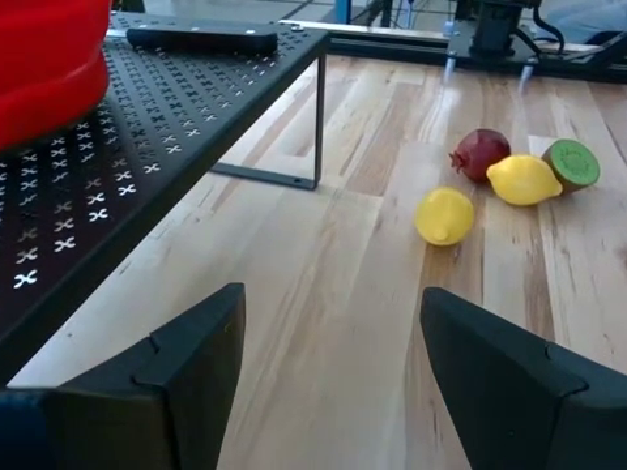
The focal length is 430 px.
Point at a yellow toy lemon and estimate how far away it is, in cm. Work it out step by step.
Pixel: (446, 208)
Opposite edges: (423, 237), (465, 196)
Size in the image = √((465 − 423)² + (237 − 196)²) = 59 px
Actual size ≈ 4.4 cm
Distance = focal length × actual size ÷ size in the image = 430 × 4.4 ÷ 59 = 32.1 cm
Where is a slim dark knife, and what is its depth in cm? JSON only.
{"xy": [173, 38], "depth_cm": 28.2}
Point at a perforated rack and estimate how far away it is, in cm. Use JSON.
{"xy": [4, 239], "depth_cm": 13.7}
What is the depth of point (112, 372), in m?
0.062
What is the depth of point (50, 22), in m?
0.147
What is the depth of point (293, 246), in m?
0.335
